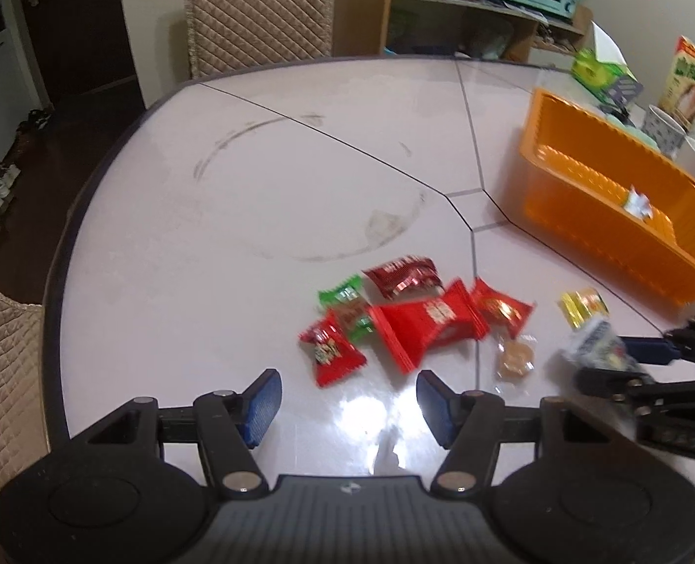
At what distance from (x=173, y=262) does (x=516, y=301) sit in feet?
0.825

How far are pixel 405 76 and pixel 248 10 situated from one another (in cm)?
67.8

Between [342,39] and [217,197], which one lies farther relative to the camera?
[342,39]

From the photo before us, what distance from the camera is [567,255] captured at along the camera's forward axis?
286mm

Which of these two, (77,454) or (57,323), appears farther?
(57,323)

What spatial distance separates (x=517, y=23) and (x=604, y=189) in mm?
1051

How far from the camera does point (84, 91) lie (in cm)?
194.2

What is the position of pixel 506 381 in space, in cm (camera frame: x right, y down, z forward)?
(10.4, 6.5, 21.8)

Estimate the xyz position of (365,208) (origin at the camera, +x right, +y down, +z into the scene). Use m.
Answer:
(0.015, -0.061, 0.300)

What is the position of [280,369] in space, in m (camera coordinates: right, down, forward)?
(-0.041, 0.053, 0.216)

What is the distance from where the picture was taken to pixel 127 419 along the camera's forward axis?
79mm

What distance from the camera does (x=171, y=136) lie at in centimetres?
36.0

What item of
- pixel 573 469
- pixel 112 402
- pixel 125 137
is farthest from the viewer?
pixel 125 137

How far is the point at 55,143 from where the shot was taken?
1.615 m

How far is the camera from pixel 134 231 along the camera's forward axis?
0.274 meters

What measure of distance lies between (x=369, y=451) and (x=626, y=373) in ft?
0.531

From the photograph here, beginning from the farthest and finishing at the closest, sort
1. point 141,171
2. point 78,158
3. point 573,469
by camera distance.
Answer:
point 78,158
point 141,171
point 573,469

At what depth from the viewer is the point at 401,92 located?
0.441m

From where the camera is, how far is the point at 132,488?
5.1cm

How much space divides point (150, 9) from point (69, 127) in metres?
1.460

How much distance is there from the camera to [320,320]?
0.219 meters

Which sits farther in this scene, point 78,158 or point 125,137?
point 78,158

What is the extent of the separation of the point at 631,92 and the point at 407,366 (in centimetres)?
68.9
